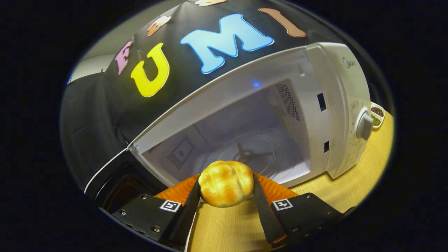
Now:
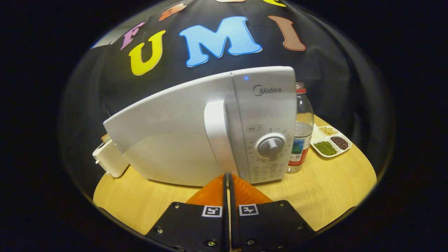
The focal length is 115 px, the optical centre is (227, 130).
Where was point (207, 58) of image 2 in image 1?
[223, 60]
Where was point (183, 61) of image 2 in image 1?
[197, 69]
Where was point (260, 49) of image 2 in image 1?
[272, 40]
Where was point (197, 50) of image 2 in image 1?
[208, 54]
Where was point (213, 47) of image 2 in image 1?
[225, 47]
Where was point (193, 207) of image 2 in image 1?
on the gripper
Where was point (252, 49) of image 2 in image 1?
[265, 42]
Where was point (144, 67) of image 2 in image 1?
[154, 86]
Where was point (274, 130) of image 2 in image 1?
[363, 104]
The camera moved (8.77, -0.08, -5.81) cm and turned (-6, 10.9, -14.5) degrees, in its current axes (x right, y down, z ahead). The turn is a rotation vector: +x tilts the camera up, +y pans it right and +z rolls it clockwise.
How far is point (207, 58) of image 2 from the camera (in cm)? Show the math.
Same point in image 1: (223, 60)
Lens distortion: too large to triangulate
Depth: about 39.9 cm
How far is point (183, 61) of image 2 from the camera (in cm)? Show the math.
Same point in image 1: (197, 69)
Lens distortion: too large to triangulate
Depth: about 41.0 cm
